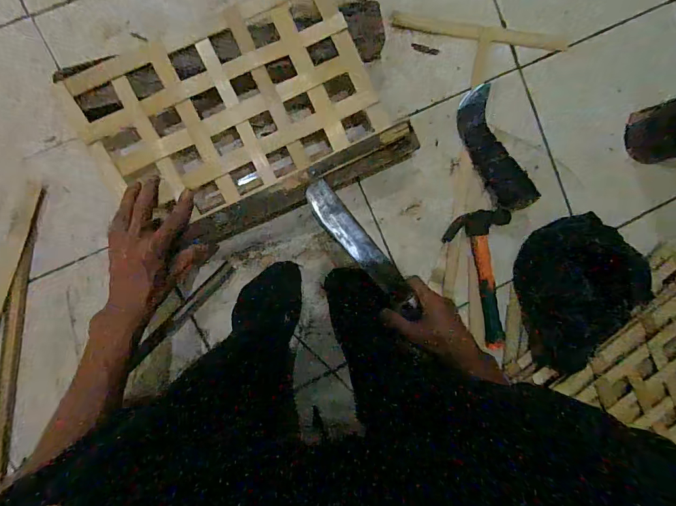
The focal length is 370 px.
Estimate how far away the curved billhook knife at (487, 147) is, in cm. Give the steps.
Edge pixels: (468, 91), (521, 209)
Real span across the view ≈ 19.0 cm
Apparent span = √((521 − 468)² + (209 − 91)²) = 129 px
Depth = focal length × real span ÷ apparent span = 370 × 19.0 ÷ 129 = 54.5 cm
